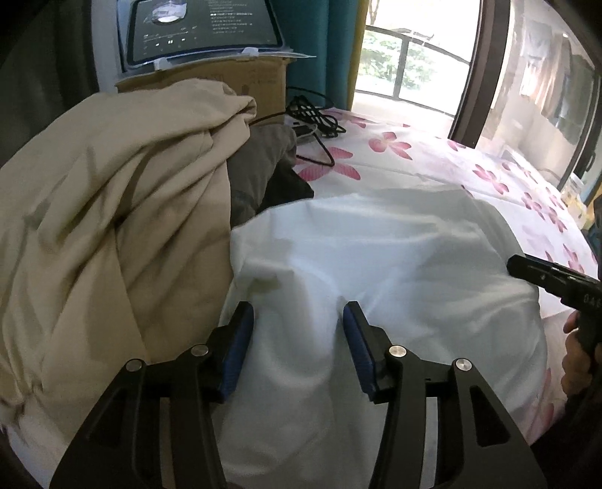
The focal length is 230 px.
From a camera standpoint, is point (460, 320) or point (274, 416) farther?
point (460, 320)

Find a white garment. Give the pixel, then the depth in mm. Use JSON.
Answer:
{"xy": [376, 245], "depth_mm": 138}

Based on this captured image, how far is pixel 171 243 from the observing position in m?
0.109

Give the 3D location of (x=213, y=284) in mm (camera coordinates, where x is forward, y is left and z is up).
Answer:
(118, 45, -20)

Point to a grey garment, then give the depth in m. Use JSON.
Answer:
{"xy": [260, 165], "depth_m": 0.176}

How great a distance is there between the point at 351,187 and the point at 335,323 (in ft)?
0.624

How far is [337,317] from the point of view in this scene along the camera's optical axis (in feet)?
0.371

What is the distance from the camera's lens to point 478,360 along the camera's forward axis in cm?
9.8

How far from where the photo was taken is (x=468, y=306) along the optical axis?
11.8 cm

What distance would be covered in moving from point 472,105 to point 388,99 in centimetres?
148.8

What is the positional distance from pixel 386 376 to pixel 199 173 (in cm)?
13.7

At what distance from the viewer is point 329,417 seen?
3.40 inches

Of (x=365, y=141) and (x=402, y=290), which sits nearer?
(x=402, y=290)

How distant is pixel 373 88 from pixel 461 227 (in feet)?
6.498

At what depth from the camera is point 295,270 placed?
0.114 m

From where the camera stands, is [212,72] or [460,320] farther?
[212,72]

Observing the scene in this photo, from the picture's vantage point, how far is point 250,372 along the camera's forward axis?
0.091m

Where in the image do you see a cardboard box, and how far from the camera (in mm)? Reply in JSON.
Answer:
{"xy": [260, 78], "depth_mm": 259}

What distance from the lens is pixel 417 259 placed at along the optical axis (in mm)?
137

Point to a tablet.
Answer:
(203, 26)

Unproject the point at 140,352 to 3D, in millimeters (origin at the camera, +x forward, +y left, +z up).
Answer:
(77, 69, -46)
